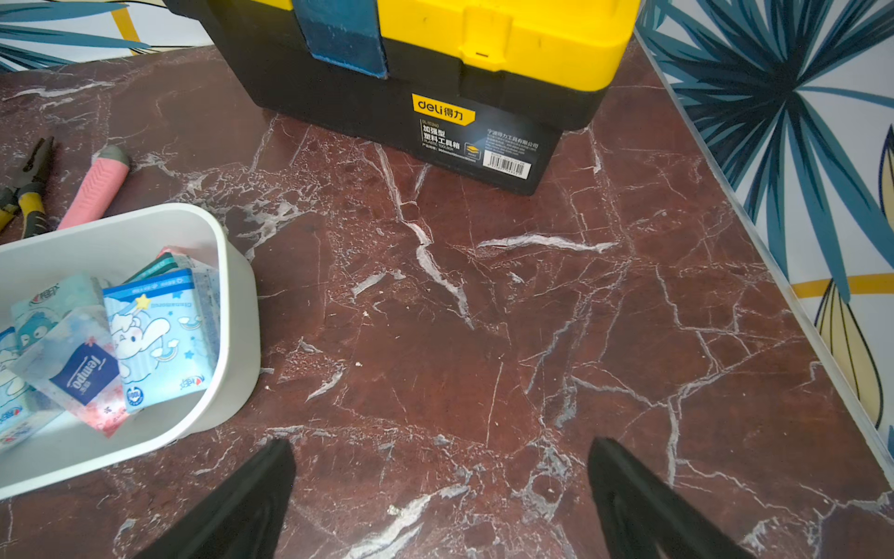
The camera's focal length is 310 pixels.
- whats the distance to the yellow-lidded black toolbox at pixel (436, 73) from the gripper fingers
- 214 millimetres
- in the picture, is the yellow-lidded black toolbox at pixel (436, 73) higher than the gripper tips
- yes
